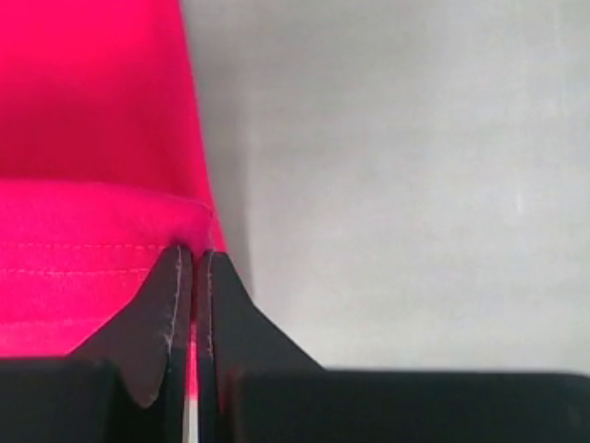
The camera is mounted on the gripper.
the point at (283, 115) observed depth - 24 cm
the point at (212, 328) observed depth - 10 cm
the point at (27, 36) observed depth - 22 cm
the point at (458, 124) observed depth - 24 cm
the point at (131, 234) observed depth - 17 cm
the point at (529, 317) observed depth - 27 cm
